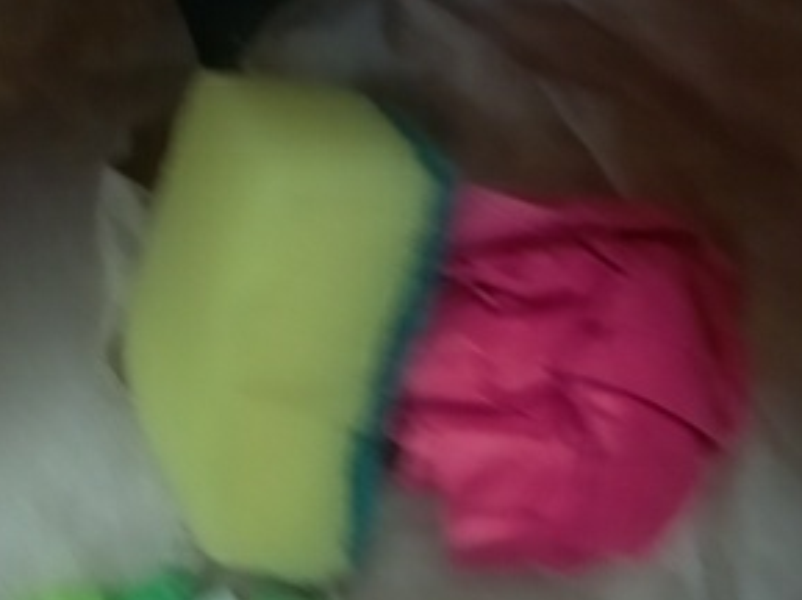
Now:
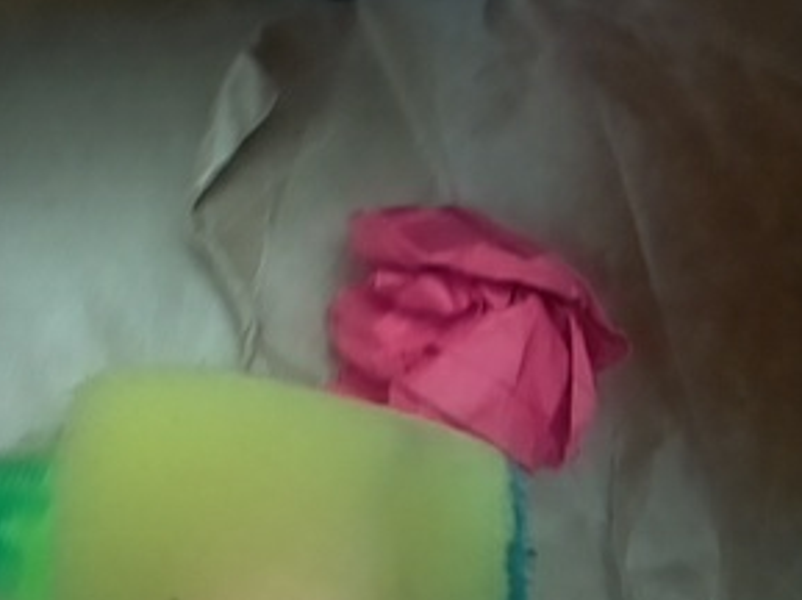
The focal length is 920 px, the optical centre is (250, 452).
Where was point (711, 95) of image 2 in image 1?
[682, 51]
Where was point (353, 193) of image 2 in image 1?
hidden
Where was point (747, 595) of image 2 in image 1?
out of view
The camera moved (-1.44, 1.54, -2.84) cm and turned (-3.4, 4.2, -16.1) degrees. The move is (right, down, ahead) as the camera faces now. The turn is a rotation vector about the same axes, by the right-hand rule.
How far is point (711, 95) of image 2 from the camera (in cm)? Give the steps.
Match in image 1: (682, 51)
Lens distortion: too large to triangulate
Estimated depth ≈ 13.6 cm
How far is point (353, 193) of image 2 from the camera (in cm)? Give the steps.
Match in image 1: hidden, so can't triangulate
Estimated depth ≈ 18.2 cm
